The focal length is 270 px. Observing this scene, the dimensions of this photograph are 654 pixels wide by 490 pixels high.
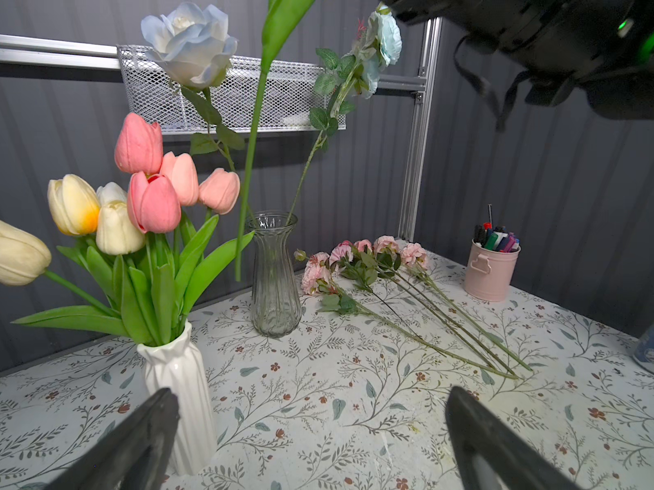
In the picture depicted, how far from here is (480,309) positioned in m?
0.63

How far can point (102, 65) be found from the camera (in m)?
0.40

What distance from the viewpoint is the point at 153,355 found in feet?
0.82

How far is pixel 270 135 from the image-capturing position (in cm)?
61.6

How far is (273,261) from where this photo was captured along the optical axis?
477 millimetres

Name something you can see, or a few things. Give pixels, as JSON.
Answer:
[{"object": "held stem", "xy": [247, 168]}]

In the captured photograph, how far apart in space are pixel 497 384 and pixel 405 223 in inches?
24.10

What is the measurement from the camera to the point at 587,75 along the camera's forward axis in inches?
7.54

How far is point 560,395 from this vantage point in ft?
1.45

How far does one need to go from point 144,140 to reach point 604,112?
33.9cm

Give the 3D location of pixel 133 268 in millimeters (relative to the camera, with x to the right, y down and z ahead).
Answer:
(-163, 18, 219)

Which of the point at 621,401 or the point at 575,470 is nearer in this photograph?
the point at 575,470

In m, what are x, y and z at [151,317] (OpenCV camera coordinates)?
(-0.163, 0.062, 0.243)

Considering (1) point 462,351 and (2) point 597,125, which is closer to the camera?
(1) point 462,351

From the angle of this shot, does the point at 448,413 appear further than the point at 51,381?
No

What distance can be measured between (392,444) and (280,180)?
533 millimetres

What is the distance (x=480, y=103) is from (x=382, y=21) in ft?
1.45

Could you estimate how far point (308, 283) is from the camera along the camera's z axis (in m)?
0.63
